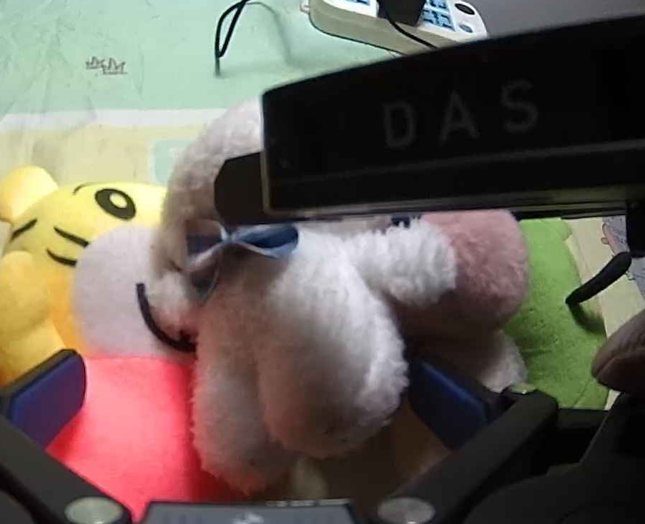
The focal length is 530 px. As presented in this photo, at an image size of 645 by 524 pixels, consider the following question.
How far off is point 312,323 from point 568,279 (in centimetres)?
16.5

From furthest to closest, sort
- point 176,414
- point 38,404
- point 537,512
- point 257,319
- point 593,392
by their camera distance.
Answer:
point 593,392 > point 176,414 > point 257,319 > point 38,404 > point 537,512

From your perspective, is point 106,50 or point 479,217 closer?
point 479,217

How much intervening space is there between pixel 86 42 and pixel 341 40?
0.720 ft

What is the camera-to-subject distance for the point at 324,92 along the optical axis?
0.225 feet

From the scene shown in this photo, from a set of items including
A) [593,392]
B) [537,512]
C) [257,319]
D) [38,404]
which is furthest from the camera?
[593,392]

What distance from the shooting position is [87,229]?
0.176m

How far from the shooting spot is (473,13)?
18.80 inches

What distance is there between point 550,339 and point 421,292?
0.434 feet

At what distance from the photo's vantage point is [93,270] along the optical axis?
169 millimetres

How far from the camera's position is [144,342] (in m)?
0.168

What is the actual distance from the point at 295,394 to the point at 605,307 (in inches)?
11.92

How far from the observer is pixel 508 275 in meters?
0.147

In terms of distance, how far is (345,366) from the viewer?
0.403 feet

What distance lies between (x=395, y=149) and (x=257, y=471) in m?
0.108

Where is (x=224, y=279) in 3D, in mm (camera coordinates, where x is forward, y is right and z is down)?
(151, -28, 5)

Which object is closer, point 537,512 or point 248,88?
point 537,512

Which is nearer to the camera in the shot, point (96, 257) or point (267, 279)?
point (267, 279)

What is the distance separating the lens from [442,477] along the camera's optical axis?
72 millimetres

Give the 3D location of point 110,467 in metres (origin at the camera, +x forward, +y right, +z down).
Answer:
(0.145, -0.063, 0.064)

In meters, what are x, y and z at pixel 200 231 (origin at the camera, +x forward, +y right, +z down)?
(0.159, -0.037, -0.009)

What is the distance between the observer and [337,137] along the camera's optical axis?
0.229ft

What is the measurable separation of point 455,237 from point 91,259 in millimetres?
118
